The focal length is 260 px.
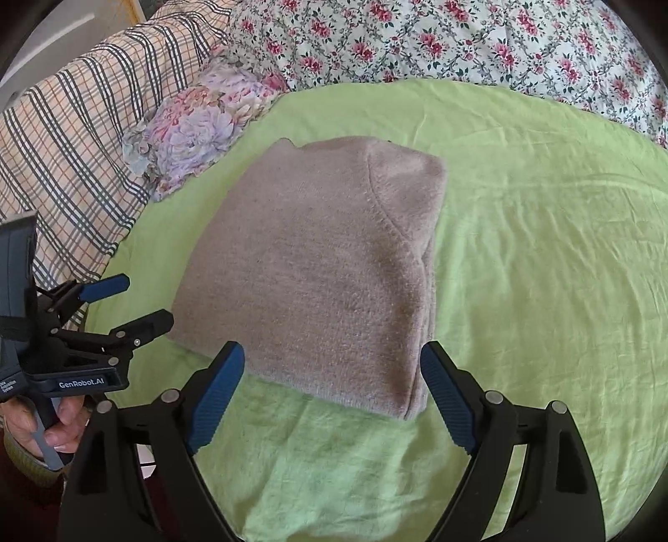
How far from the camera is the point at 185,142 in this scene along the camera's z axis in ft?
1.50

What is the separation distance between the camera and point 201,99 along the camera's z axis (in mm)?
458

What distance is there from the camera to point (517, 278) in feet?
0.58

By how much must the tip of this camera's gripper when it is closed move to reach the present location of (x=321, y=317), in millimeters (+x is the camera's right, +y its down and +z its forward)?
(-7, -9, 37)

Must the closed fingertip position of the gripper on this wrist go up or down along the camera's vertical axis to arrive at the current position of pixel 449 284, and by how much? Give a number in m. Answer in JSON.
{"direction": "up", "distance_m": 0.029}

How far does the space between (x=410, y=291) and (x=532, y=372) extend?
109mm

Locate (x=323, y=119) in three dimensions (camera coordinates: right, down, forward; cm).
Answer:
(-1.5, -29.5, 42.2)

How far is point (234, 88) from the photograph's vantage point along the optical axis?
486 millimetres

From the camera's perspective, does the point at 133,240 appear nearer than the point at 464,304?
No

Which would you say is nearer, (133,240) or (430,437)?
(430,437)

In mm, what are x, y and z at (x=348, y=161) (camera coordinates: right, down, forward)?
(17, -112, 235)

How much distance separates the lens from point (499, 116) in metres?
0.29

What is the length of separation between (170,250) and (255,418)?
0.934ft

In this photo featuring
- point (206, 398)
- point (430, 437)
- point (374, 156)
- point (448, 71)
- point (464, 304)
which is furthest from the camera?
point (448, 71)

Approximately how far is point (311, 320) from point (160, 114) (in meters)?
0.64

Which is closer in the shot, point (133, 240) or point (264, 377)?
point (264, 377)

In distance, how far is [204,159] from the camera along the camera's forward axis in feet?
1.64

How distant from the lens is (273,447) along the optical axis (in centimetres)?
14.9

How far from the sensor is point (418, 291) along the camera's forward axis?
0.15m

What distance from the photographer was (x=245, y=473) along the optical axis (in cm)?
13.9

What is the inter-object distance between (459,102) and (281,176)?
34.6 cm

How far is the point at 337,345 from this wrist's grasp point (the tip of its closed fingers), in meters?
0.03

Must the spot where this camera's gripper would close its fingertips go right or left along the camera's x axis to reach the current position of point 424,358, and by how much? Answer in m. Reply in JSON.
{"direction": "right", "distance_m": 0.041}

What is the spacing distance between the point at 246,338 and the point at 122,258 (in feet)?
1.26

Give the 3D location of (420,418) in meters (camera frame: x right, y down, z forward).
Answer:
(0.059, 0.095, 0.145)

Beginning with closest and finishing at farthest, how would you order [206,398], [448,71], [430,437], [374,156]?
[206,398]
[430,437]
[374,156]
[448,71]

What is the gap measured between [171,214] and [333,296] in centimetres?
39.4
